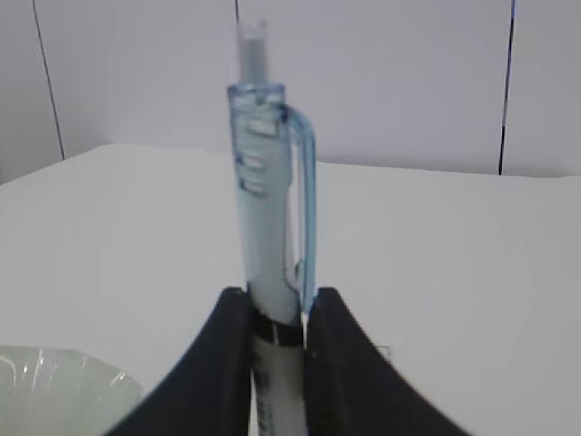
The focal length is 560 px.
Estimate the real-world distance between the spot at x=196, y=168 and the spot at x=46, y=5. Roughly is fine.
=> 423 mm
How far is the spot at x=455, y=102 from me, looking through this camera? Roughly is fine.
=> 780 mm
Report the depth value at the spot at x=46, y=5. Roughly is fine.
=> 973 mm
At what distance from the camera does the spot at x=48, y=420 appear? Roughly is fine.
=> 345 mm
